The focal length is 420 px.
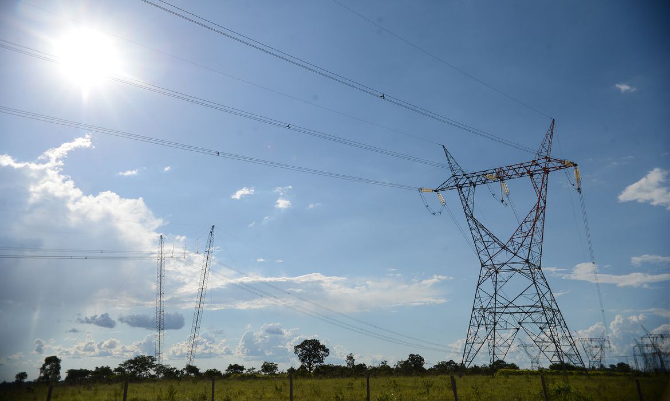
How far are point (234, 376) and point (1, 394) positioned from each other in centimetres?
4287

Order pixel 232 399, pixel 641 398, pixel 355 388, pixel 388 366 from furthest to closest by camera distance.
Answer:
1. pixel 388 366
2. pixel 355 388
3. pixel 232 399
4. pixel 641 398

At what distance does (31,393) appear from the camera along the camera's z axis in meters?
28.3

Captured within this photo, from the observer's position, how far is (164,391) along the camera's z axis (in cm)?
3753

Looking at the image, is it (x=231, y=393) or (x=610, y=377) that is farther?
(x=610, y=377)

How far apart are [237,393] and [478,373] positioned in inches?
1862

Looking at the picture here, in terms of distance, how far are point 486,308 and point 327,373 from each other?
102ft

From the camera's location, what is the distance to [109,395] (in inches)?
1348

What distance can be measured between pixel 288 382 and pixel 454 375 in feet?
98.8

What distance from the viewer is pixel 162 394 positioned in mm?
32875

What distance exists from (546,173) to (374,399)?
41.3 m

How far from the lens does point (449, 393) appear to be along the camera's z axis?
32750 mm

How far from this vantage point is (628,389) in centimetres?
3291

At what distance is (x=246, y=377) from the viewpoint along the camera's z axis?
64125mm

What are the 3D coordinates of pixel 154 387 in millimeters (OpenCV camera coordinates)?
(-18765, 19454, 43188)

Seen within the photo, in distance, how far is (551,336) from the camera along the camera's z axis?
5256 cm

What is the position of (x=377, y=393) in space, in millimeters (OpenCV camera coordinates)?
(3323, 15263, 32844)

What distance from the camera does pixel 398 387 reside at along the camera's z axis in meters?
38.3

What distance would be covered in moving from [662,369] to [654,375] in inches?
143

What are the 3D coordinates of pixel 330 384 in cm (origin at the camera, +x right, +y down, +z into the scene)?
(-48, 2020, 4578)

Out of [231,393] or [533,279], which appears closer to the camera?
[231,393]

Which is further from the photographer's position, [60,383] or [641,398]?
[60,383]

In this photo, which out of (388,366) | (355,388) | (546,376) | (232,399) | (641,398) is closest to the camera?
(641,398)
